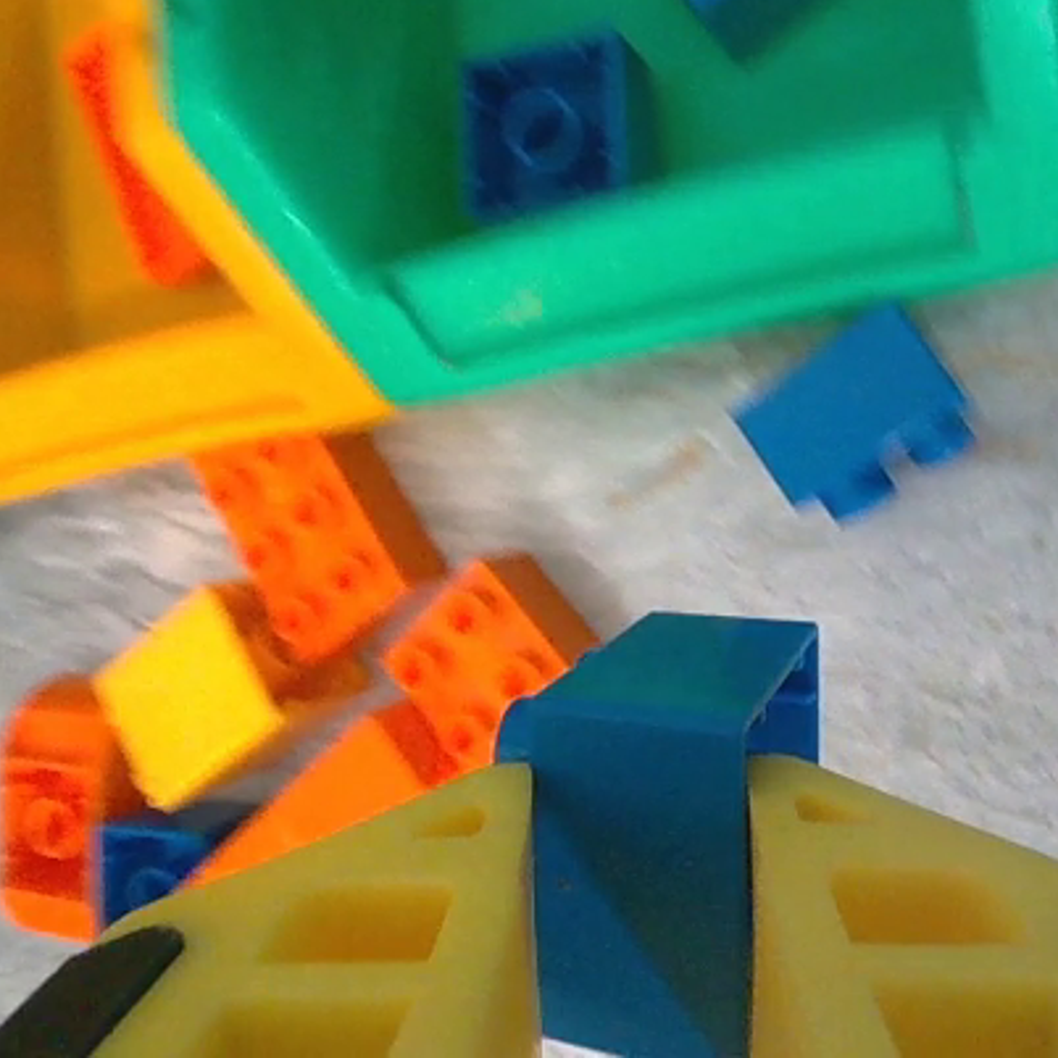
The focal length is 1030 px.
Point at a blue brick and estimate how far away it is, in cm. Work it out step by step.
Position in the image: (559, 111)
Edges: (467, 146), (649, 105)
Apparent size = sqrt((649 - 467)**2 + (146 - 105)**2) = 187 px
Actual size ~ 3.5 cm
Depth = focal length * actual size / apparent size = 1030 * 3.5 / 187 = 19.3 cm
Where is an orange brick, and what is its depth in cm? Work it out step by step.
Position in the image: (501, 635)
Edges: (425, 715), (553, 587)
Apparent size = sqrt((553 - 425)**2 + (715 - 587)**2) = 181 px
Actual size ~ 3.5 cm
Depth = focal length * actual size / apparent size = 1030 * 3.5 / 181 = 19.9 cm
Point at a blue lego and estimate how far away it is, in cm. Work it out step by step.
Position in the image: (875, 398)
Edges: (776, 482), (940, 363)
Apparent size = sqrt((940 - 776)**2 + (482 - 363)**2) = 203 px
Actual size ~ 3.1 cm
Depth = focal length * actual size / apparent size = 1030 * 3.1 / 203 = 15.7 cm
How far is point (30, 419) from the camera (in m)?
0.21
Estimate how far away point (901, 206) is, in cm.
15.0
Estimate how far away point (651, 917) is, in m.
0.08
